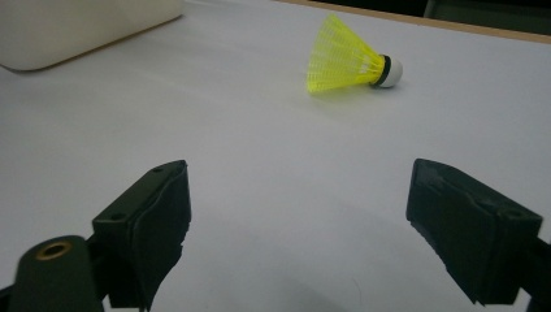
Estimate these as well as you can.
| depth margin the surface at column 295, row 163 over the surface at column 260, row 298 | 6.3 cm |
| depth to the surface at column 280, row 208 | 16.4 cm |
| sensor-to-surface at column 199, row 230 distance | 15.4 cm |
